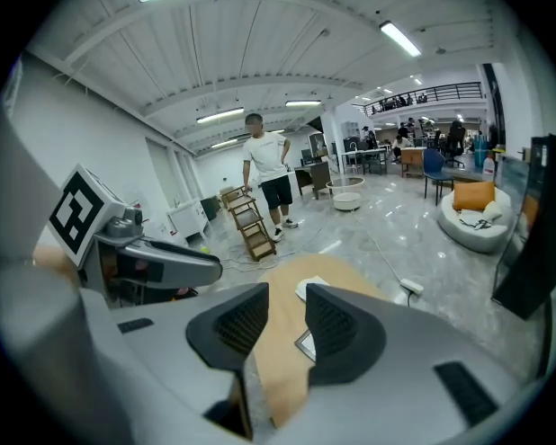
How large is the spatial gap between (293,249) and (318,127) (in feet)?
20.91

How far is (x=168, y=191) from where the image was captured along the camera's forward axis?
2.81 metres

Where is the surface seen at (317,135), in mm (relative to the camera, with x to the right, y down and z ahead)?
(1802, -4090, 5531)

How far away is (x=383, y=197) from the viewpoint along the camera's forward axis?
2048mm

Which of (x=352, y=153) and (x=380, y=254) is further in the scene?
(x=352, y=153)

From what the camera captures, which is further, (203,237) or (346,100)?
(346,100)

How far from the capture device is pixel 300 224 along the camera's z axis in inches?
82.28

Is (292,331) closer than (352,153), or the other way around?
(292,331)

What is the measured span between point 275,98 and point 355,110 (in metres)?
3.89

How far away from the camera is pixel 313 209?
2483mm

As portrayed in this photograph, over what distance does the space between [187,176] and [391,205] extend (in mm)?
5782

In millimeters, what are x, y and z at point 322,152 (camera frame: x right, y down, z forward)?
(2012, -3206, 5576)

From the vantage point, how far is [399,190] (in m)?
2.11

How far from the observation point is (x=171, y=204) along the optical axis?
2770mm

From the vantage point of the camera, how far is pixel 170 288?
106mm

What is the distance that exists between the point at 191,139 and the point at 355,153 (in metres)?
5.99

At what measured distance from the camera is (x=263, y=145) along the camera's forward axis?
1.55 meters
